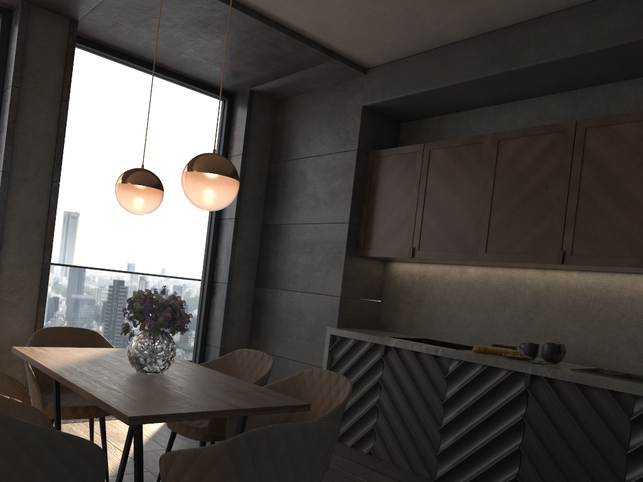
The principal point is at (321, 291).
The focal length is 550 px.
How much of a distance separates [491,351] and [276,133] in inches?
118

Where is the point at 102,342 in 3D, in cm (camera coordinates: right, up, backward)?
(-138, -32, -349)

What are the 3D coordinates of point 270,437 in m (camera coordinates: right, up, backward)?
(-0.15, -0.42, -1.60)

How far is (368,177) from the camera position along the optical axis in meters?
4.54

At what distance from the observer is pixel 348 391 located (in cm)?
262

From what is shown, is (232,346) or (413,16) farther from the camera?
(232,346)

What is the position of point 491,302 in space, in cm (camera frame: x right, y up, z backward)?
(123, -8, -401)

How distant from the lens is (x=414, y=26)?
12.1ft

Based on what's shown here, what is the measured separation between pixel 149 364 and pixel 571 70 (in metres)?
3.01

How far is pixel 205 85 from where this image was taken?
5090 millimetres

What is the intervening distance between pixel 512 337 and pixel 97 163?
11.5 ft

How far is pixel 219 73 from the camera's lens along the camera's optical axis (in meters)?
4.80

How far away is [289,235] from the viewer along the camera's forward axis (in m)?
5.03

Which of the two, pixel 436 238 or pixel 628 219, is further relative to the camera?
pixel 436 238

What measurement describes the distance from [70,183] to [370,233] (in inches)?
95.6

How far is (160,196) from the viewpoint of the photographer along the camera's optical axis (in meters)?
2.82

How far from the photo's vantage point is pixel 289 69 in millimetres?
4552

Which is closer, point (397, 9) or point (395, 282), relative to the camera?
point (397, 9)

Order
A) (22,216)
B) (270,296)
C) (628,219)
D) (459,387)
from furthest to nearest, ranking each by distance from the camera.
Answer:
(270,296), (22,216), (459,387), (628,219)

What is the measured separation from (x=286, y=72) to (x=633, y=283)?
309 centimetres

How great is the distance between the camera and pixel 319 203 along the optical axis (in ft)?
15.6

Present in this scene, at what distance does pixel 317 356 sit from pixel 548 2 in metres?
2.95

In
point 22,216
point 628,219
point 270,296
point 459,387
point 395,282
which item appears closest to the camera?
point 628,219
